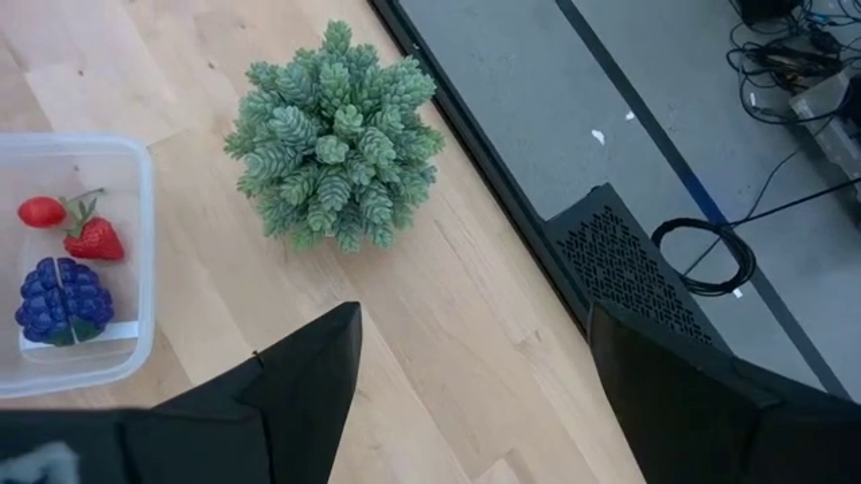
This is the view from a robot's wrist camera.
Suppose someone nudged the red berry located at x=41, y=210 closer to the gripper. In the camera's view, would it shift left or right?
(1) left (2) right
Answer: 2
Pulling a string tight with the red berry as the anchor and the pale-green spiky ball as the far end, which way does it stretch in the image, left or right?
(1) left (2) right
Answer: 2
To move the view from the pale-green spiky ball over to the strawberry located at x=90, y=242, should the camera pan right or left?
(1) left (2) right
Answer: 1
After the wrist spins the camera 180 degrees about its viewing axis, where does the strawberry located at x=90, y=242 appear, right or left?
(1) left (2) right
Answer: 2
